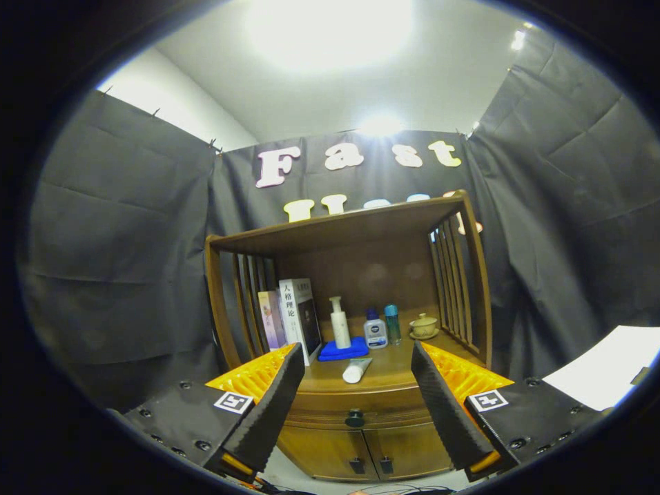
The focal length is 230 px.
| the point at <181, 233> vs the countertop at pixel <390, 375> nearer | the countertop at pixel <390, 375> |
| range delta the tube at pixel <357, 370> minus the shut drawer at pixel <355, 406> | 6 centimetres |
| camera range to the point at <454, 175> | 141 centimetres |
| the point at <235, 247> distance from viewpoint | 54 centimetres |
| further back: the point at <473, 148> or the point at <266, 125> | the point at <266, 125> |
| farther from lens, the point at <373, 403> or the point at <292, 174> | the point at <292, 174> |
